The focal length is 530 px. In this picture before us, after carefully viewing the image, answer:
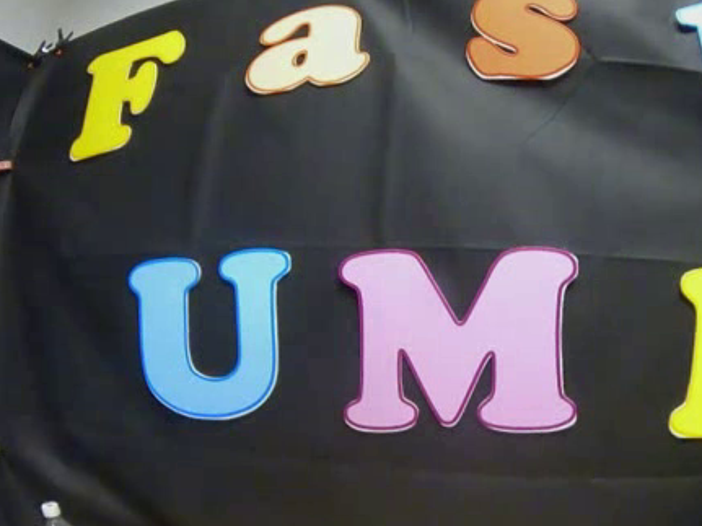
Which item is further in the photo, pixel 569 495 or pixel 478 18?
pixel 478 18

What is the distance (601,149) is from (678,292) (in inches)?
10.71

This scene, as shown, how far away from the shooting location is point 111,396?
0.955m

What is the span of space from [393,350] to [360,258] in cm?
16.6

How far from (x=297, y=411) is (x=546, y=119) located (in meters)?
0.645

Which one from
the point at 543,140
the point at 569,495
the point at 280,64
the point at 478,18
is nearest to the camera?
the point at 569,495

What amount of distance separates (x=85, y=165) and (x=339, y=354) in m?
0.733

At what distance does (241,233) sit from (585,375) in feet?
1.960

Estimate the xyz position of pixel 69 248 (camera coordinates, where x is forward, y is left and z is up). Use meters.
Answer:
(1.018, 0.597, 0.066)

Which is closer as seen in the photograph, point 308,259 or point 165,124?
point 308,259

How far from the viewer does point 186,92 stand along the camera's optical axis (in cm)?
97.4

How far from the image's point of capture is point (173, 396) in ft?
2.928

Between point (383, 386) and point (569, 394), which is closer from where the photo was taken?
point (569, 394)

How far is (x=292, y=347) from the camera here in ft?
2.707

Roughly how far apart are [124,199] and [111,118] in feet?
0.767

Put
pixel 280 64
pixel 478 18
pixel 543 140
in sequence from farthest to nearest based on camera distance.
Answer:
pixel 280 64, pixel 478 18, pixel 543 140

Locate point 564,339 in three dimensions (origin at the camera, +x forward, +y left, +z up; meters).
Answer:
(0.704, -0.300, -0.119)

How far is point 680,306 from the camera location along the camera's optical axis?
0.662 meters

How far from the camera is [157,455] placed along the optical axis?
2.984 ft

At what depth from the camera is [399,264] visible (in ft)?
2.578

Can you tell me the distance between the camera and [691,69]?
0.693 metres

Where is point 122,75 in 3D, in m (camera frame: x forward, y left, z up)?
(1.043, 0.522, 0.492)

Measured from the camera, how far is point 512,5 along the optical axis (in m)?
0.803
